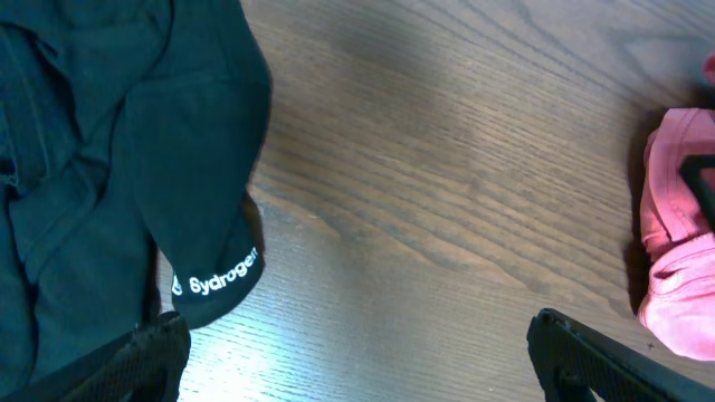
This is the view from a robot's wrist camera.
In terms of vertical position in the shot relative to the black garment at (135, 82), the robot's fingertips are further down.
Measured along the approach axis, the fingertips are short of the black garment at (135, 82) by 7.1 in.
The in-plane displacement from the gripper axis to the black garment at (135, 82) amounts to 5.9 in left and 1.5 in up.
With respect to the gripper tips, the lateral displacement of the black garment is 5.9 in left.
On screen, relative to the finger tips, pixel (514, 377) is lower.
